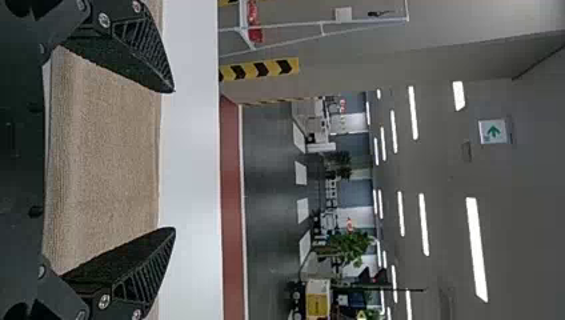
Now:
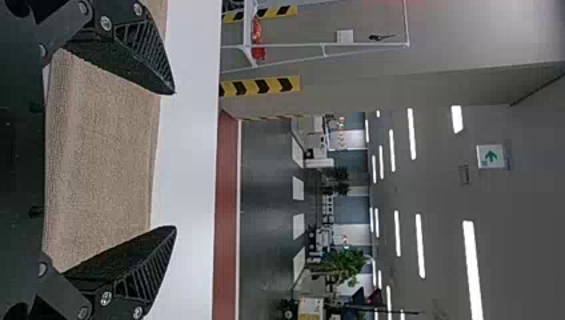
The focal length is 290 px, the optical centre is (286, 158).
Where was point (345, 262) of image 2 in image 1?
[350, 243]
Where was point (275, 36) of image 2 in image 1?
[272, 17]
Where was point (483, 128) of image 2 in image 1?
[485, 104]
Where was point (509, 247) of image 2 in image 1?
[512, 220]
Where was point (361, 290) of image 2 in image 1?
[367, 270]
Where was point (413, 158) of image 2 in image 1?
[415, 137]
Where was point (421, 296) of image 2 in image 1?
[426, 273]
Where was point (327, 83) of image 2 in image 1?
[326, 63]
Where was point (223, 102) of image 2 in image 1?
[222, 87]
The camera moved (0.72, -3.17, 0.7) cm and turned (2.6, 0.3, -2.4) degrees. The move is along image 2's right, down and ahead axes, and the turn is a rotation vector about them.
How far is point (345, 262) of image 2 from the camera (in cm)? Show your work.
Match in image 1: (350, 243)
Lens distortion: small
Without the rotation = (350, 243) rotated by (-2.6, -0.3, 2.4) degrees = (345, 260)
Disparity in y = 260 − 262 = -2 px, too small to triangulate
Depth by eye ≈ 871.1 cm
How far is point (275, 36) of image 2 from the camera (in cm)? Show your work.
Match in image 1: (272, 17)
Lens distortion: small
Without the rotation = (272, 17) rotated by (-2.6, -0.3, 2.4) degrees = (276, 32)
Disparity in y = 32 − 36 = -4 px, too small to triangulate
Depth by eye ≈ 234.2 cm
